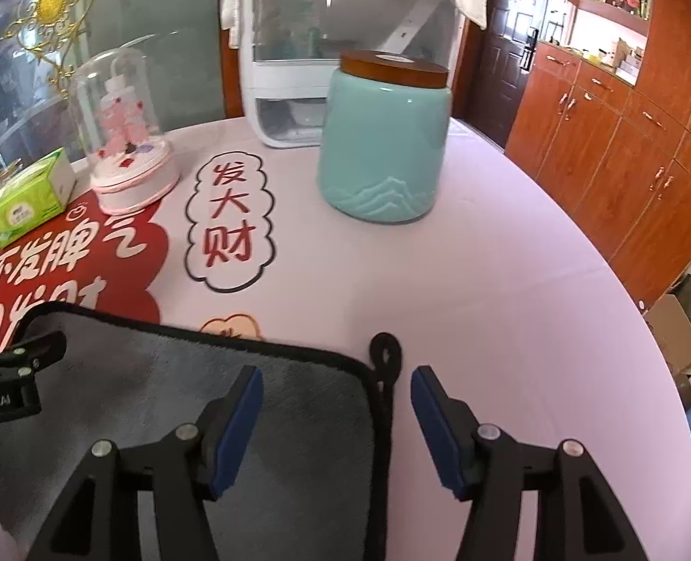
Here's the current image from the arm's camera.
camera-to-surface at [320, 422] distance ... 14.9 cm.
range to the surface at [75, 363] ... 14.7 cm.
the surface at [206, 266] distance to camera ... 22.5 cm.
